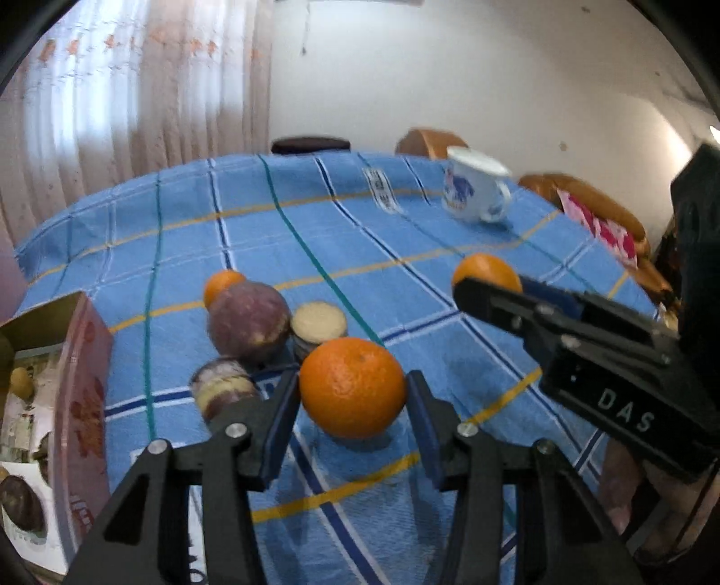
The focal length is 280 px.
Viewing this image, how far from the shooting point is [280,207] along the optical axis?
32.8 centimetres

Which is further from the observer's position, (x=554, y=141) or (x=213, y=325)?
(x=554, y=141)

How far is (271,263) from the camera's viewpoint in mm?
243

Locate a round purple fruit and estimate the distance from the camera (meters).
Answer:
[249,321], 0.137 meters

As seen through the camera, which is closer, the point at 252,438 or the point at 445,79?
the point at 252,438

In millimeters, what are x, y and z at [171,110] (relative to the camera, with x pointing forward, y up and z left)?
(882, 985, 902)

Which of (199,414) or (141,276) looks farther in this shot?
(141,276)

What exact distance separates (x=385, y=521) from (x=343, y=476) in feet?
0.104

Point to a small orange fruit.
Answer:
(221,285)

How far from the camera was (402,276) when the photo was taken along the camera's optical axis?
0.244 meters

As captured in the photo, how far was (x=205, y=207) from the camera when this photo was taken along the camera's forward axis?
0.974 ft

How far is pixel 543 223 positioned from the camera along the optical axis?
0.344m

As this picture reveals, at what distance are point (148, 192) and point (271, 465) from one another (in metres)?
0.376

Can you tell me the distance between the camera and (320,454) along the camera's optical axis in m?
0.125

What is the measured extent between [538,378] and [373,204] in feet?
0.994

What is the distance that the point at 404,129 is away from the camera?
2.025 m

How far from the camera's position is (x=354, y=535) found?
0.094 metres

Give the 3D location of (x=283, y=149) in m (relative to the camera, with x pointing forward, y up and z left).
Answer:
(1.714, 1.145, 0.495)

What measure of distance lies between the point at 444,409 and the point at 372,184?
0.360m
